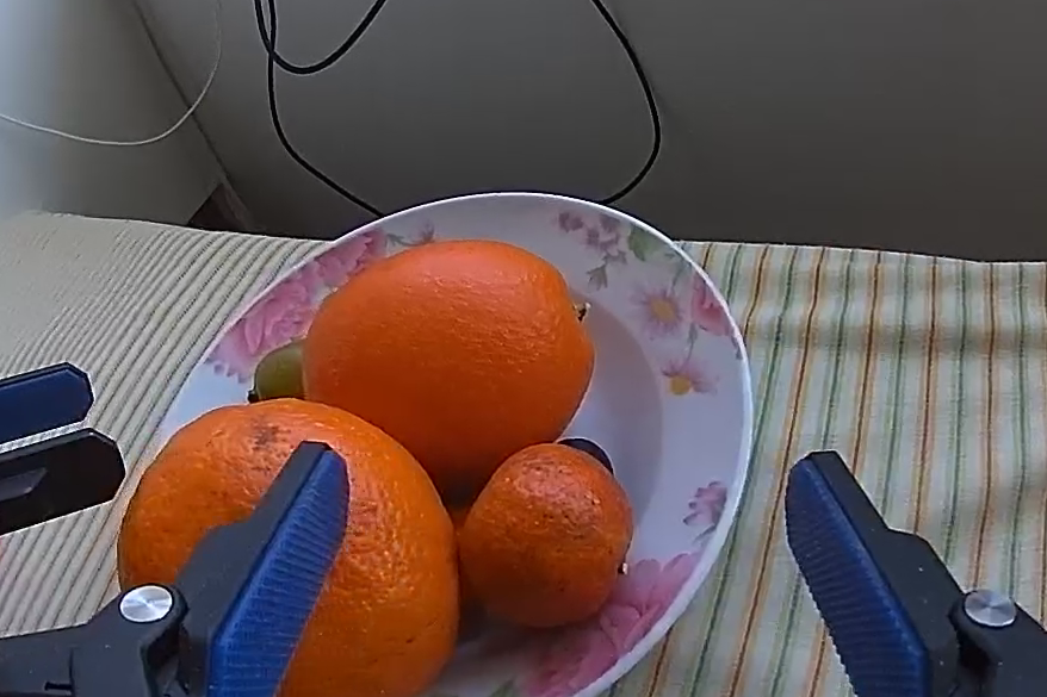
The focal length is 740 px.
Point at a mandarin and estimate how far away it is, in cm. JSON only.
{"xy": [545, 535], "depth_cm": 13.6}
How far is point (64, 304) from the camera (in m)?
0.343
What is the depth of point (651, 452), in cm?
18.3
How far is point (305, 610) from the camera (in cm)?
9.0
